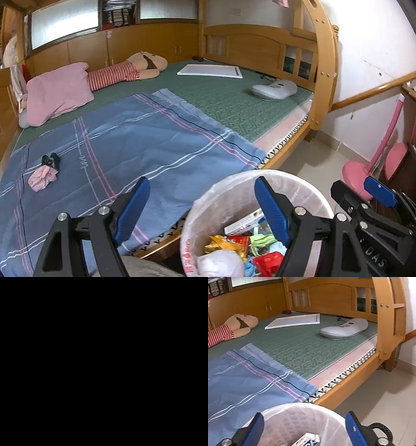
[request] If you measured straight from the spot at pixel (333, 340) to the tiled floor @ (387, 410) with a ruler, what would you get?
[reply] 0.549m
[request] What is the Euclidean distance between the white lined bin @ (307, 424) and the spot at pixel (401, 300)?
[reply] 0.989m
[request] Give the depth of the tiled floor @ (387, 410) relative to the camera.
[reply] 0.752m
